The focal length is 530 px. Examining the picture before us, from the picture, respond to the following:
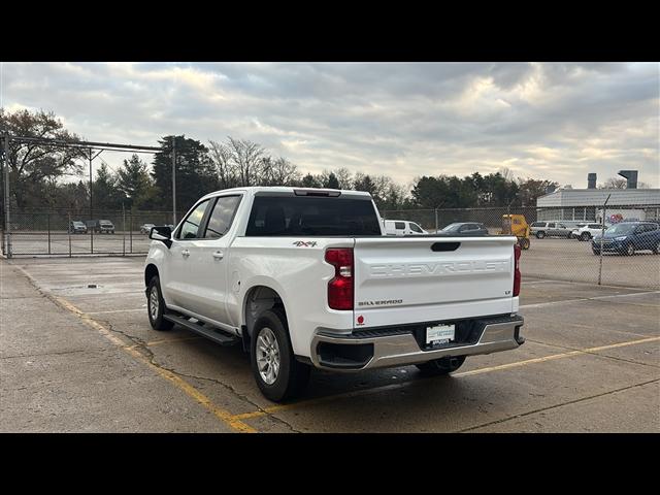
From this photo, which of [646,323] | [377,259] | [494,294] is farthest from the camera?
[646,323]

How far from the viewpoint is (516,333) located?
4.83m

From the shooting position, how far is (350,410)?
464 cm

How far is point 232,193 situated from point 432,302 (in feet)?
9.21

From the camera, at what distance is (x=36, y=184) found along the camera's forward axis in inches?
2387

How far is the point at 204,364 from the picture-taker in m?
6.09

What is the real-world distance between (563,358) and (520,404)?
2.07 m

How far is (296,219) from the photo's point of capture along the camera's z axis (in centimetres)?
584

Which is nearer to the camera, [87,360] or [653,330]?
[87,360]

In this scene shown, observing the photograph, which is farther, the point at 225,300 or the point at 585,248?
the point at 585,248

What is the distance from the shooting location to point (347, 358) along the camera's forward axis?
404 cm

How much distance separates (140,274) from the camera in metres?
16.4

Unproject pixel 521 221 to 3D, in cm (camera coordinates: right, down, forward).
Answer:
(1183, -163, 3253)

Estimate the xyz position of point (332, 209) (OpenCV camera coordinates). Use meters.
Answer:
(0.03, -0.43, 6.02)

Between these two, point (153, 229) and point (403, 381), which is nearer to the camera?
point (403, 381)

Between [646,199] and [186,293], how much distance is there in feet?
219

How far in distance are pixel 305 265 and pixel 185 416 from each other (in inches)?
64.4

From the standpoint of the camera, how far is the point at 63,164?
6038 cm

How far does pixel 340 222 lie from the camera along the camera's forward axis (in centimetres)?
602

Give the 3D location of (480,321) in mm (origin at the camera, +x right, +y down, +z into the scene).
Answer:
(1337, 657, 4688)

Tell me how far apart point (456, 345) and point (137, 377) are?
3.31 metres

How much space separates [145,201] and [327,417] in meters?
78.9

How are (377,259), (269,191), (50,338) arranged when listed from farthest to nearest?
(50,338) → (269,191) → (377,259)
